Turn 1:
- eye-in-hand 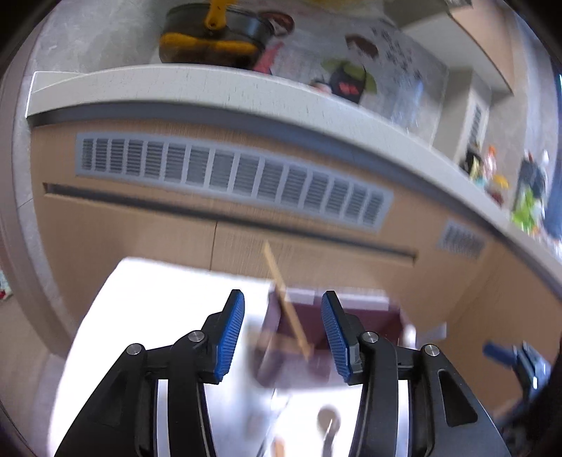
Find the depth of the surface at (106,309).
22.2 centimetres.
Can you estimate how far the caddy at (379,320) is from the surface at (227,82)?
Roughly 38.2 centimetres in a straight line.
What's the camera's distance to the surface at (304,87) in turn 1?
About 23.5 centimetres from the camera.
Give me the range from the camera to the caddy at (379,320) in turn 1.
The depth is 26.8 centimetres.
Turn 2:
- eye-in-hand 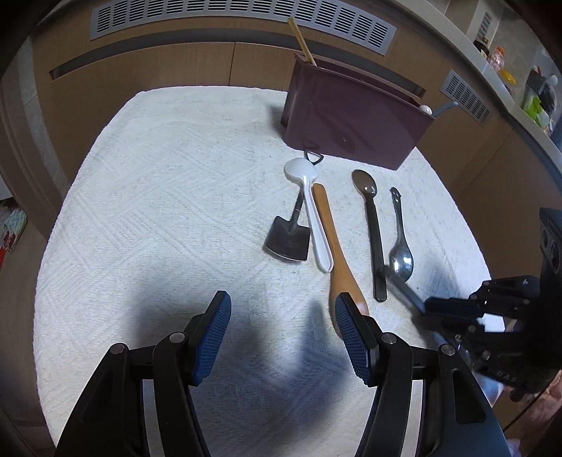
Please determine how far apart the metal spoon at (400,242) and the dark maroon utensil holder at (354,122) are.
About 14.1 centimetres apart.
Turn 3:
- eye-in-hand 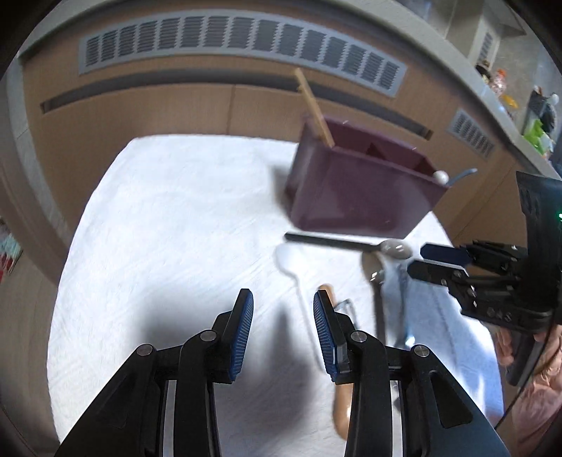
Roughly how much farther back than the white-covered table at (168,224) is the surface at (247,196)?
Approximately 5.1 centimetres.
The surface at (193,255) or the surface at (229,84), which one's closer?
It's the surface at (193,255).
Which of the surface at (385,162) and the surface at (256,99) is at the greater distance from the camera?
Looks like the surface at (256,99).
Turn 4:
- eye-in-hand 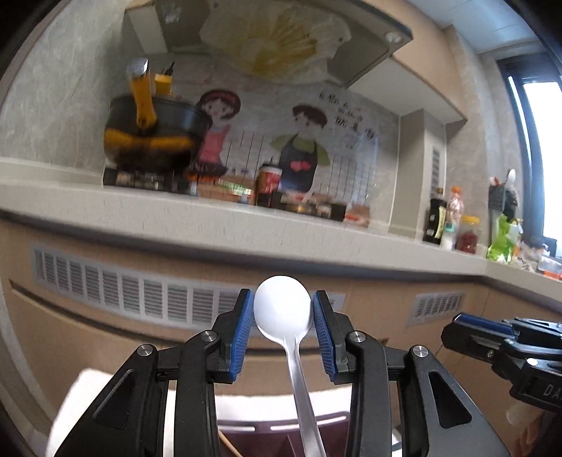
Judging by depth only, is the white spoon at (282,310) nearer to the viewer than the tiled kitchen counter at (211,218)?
Yes.
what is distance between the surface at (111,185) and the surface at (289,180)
About 65.4 centimetres apart.
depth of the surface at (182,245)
Estimated at 24.4 centimetres.
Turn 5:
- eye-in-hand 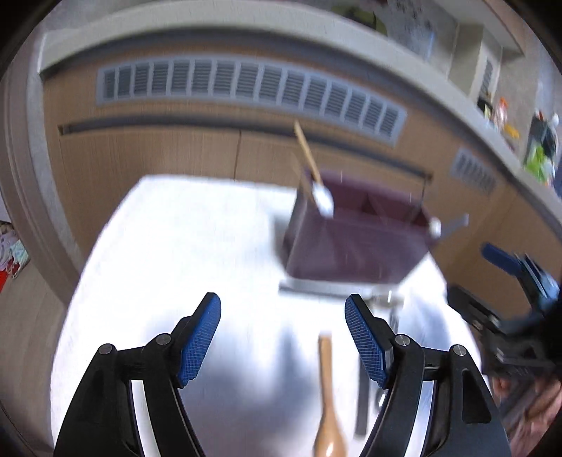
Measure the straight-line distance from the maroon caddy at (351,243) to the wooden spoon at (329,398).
Around 15.2 centimetres.
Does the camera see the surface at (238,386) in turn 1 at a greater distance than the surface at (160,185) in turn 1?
No.
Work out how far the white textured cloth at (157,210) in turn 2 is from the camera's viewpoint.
About 15.6 centimetres.
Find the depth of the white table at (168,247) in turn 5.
24.0 centimetres, roughly.
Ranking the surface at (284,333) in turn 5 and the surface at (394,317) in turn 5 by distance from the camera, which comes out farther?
The surface at (394,317) in turn 5, I'd say.
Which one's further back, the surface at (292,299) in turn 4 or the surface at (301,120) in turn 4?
I'd go with the surface at (301,120) in turn 4.
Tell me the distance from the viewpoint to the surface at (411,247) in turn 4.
Close to 33.0 centimetres.
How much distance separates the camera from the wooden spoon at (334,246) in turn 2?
17.3 centimetres or so.
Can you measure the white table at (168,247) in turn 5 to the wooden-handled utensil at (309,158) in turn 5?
I'd say 19.6 centimetres.
